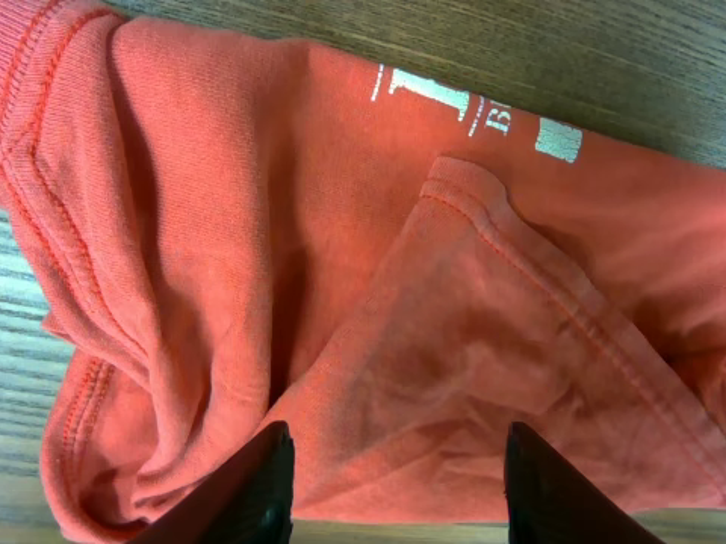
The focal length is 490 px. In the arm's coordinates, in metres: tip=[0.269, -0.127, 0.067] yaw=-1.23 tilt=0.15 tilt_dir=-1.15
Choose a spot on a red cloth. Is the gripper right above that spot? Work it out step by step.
Red cloth: at (350, 254)
Where the gripper would land: (371, 306)
Error right in the image ≈ -0.005 m
Error up in the image ≈ 0.011 m
Image right, in the arm's axes = (cos(yaw), sin(yaw)) = (cos(-1.23), sin(-1.23)) = (0.334, -0.942)
Image up, in the arm's axes = (-sin(yaw), cos(yaw)) = (0.942, 0.334)
Move = error right · image right + error up · image up = -0.005 · (0.334, -0.942) + 0.011 · (0.942, 0.334) = (0.009, 0.008) m
New position = tip + move = (0.269, -0.127) + (0.009, 0.008) = (0.278, -0.119) m
Length of the move = √(0.009² + 0.008²) = 0.012 m
Lined up (within 0.02 m)? 0.012 < 0.02, so yes
